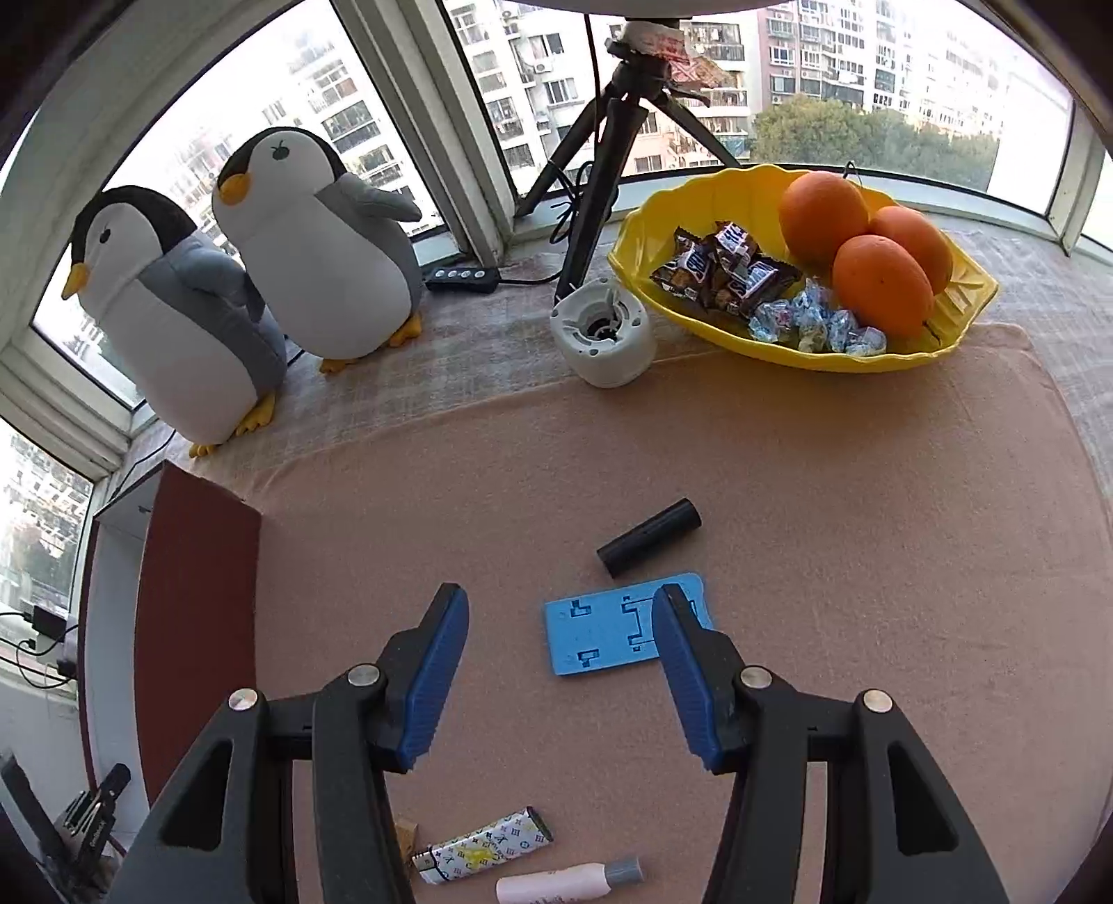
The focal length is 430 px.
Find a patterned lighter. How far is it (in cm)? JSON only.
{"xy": [486, 844], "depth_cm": 15.4}
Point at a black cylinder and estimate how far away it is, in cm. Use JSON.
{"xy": [650, 537], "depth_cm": 20.0}
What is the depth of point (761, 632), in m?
0.181
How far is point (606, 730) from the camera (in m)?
0.179
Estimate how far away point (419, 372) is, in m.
0.306
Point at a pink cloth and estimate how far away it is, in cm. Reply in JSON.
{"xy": [835, 556], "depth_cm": 18.5}
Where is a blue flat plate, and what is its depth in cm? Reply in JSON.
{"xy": [605, 626], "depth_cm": 19.4}
